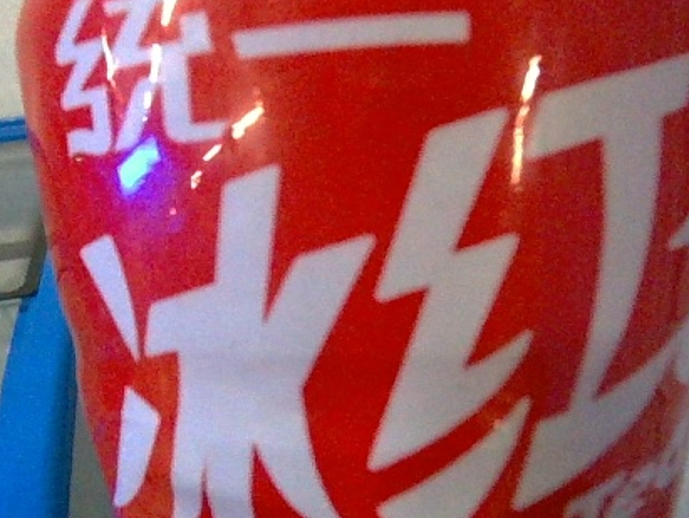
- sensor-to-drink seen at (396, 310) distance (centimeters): 5
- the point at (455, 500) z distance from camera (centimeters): 6
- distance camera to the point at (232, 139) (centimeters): 5
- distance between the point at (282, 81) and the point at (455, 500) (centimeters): 4
